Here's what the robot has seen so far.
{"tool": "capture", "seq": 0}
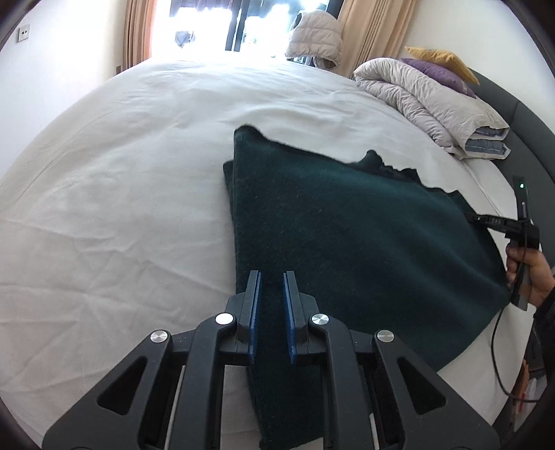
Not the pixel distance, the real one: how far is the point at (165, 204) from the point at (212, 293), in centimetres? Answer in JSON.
{"estimate_cm": 9.6}
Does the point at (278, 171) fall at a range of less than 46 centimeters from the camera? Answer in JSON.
{"estimate": true}
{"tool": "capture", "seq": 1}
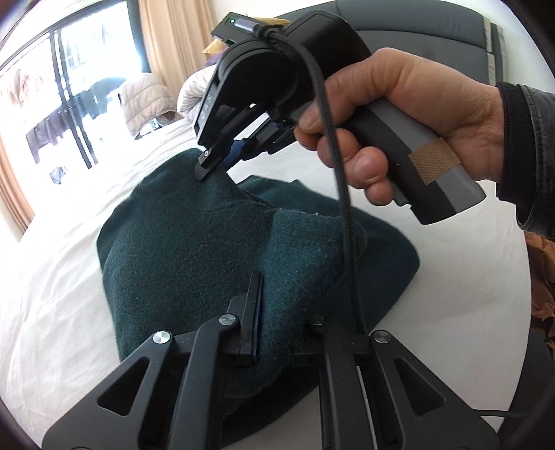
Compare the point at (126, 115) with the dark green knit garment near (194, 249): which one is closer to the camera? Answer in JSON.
{"estimate": "dark green knit garment near (194, 249)"}
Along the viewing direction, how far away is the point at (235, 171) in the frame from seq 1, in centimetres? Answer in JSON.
{"estimate_cm": 47.7}
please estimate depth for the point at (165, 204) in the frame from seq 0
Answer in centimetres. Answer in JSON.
{"estimate_cm": 18.1}
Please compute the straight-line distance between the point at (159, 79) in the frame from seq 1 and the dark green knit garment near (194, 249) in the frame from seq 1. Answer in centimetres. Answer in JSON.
{"estimate_cm": 245.2}
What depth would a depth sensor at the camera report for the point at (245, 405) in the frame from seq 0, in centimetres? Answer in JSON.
{"estimate_cm": 9.7}
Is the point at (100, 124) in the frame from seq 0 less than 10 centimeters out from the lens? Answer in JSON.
{"estimate": false}
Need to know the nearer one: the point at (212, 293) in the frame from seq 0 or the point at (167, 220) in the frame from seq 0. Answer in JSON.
{"estimate": "point at (212, 293) in the frame from seq 0"}
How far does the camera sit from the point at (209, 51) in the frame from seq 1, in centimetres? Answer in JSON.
{"estimate_cm": 105.4}
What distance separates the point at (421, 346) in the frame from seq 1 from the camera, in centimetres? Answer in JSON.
{"estimate_cm": 13.5}
